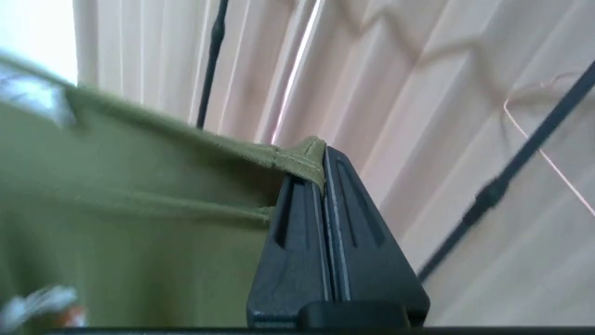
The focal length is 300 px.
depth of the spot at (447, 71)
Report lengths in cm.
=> 64.5 cm
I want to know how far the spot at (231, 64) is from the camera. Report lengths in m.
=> 0.955 m
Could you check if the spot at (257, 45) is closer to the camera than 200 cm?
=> yes
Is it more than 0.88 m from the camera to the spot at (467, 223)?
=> no
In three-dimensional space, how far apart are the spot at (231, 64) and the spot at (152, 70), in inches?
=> 18.0 in
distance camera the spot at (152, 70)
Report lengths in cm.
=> 120.9 cm
